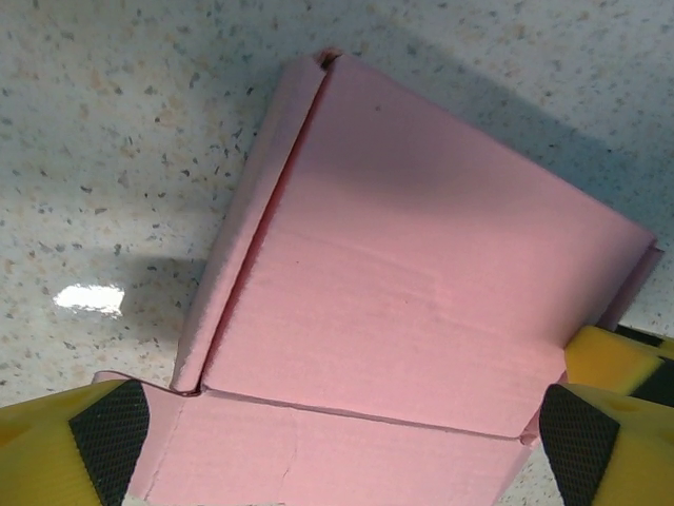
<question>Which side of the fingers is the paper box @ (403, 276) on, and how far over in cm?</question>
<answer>right by 1.9</answer>
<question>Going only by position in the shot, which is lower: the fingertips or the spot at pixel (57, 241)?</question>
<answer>the fingertips</answer>
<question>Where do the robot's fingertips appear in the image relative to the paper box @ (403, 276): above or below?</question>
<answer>below</answer>
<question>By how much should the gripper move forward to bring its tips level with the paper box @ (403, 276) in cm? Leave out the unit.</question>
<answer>4.4</answer>
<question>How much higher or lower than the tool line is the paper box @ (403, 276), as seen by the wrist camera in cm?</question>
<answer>up by 0.7</answer>
